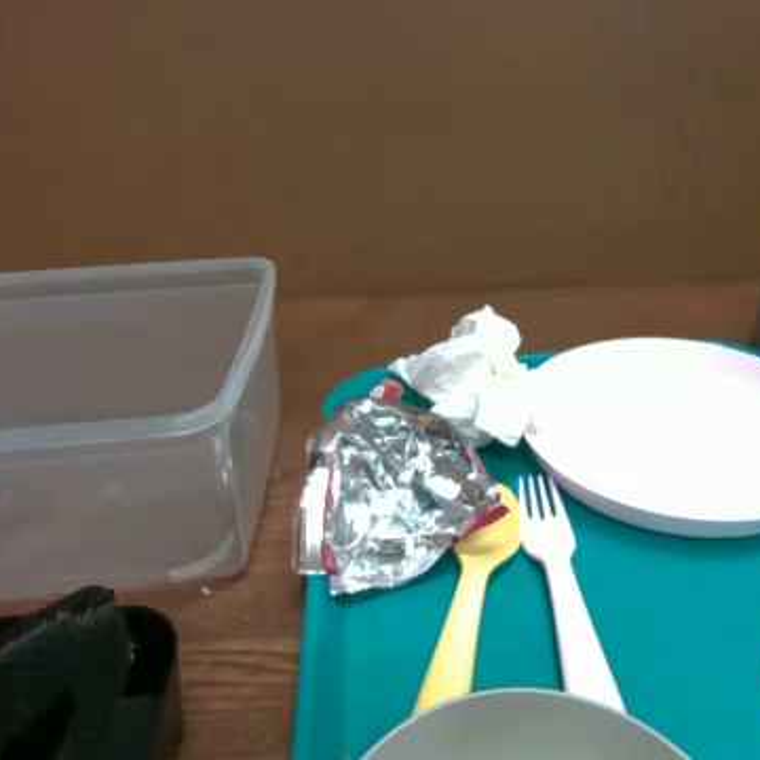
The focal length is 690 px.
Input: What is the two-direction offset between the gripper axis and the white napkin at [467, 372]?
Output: right 0.3 inches, then down 3.5 inches
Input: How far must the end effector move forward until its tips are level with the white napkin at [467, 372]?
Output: 10.7 inches
